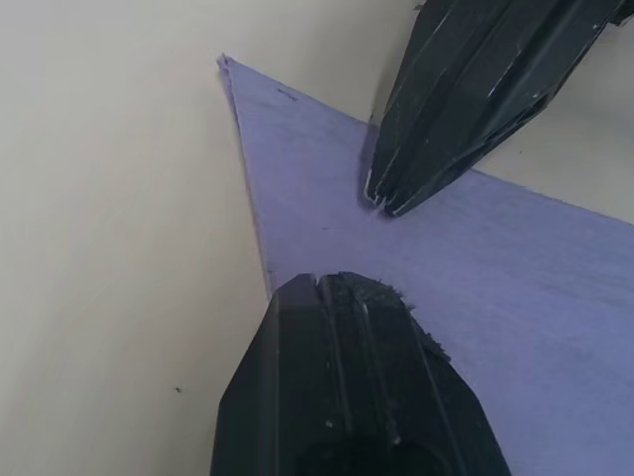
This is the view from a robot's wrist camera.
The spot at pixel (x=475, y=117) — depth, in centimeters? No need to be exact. Approx. 10 cm.
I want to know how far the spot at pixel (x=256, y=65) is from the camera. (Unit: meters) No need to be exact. Approx. 0.12 m.
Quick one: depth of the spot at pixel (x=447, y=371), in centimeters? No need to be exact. Approx. 7 cm.
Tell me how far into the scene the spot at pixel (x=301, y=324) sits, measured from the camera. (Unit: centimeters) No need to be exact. Approx. 7 cm.
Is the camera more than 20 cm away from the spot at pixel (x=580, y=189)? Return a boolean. False
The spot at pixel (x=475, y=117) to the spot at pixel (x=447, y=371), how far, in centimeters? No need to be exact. Approx. 5 cm.
